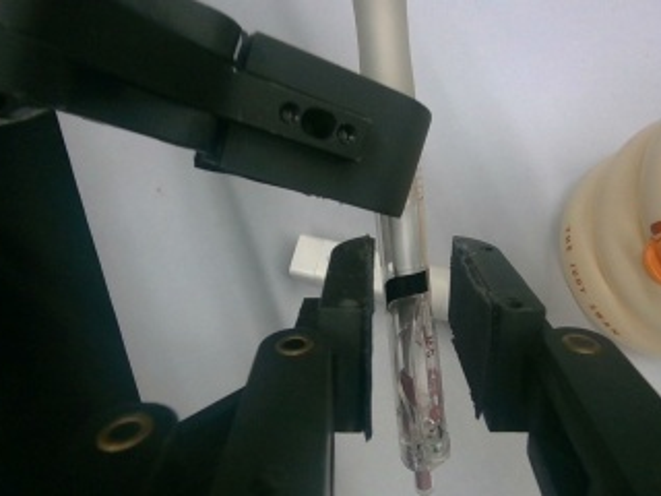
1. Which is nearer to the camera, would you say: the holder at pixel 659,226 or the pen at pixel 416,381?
The pen
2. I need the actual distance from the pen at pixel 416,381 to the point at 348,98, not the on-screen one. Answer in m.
Approx. 0.057 meters
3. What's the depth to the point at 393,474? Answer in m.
Approx. 0.202 meters
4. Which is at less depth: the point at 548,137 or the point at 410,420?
The point at 410,420
